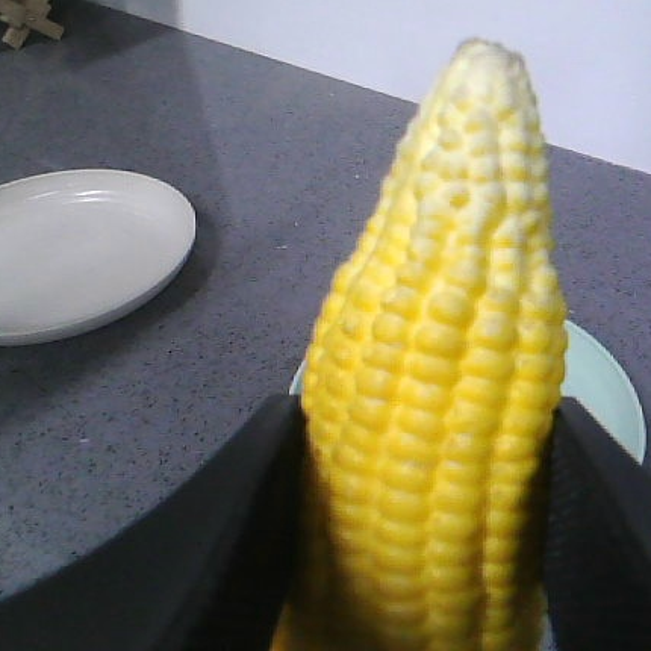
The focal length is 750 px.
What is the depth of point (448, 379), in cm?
10.0
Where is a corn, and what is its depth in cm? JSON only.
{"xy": [433, 377], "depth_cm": 9.9}
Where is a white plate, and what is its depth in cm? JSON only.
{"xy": [50, 256], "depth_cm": 58.3}
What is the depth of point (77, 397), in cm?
47.6
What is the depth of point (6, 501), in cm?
41.5
